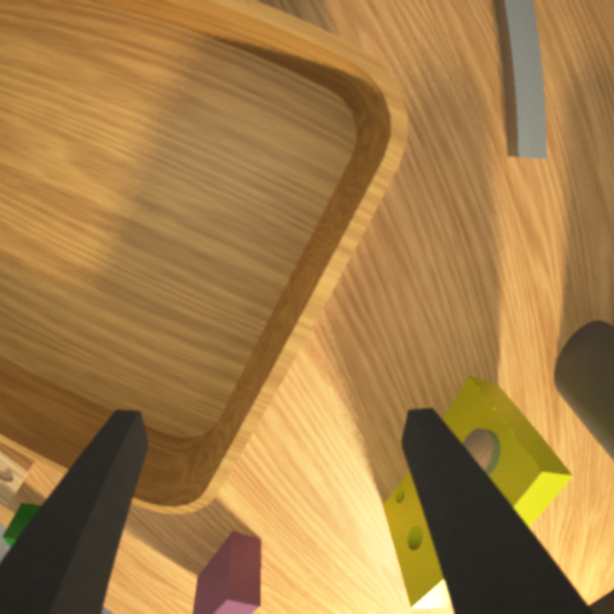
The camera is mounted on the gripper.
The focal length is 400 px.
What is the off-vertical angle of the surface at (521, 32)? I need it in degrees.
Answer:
90
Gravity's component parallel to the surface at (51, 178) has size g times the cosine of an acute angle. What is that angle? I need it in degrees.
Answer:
90
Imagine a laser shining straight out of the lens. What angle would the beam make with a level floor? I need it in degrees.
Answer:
68
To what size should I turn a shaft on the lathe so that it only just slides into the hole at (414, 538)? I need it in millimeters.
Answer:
18
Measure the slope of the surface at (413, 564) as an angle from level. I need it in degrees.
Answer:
90
